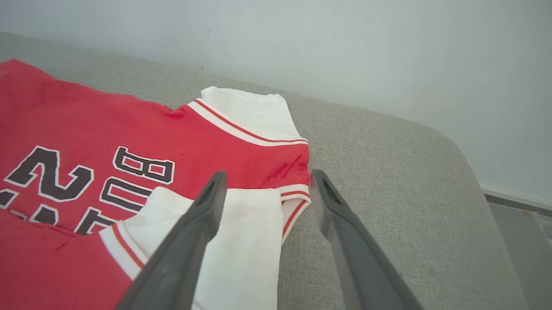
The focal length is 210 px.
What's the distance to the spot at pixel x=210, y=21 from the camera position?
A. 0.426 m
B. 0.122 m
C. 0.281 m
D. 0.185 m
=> A
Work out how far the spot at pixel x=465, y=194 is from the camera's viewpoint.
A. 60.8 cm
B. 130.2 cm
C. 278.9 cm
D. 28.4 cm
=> D
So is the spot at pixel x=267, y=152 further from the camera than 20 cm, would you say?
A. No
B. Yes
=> B
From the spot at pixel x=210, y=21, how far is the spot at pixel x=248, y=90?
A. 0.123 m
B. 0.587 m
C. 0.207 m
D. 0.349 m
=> C
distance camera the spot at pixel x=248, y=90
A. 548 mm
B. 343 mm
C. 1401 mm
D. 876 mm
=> B
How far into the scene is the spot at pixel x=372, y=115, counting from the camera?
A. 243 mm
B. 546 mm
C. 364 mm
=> C
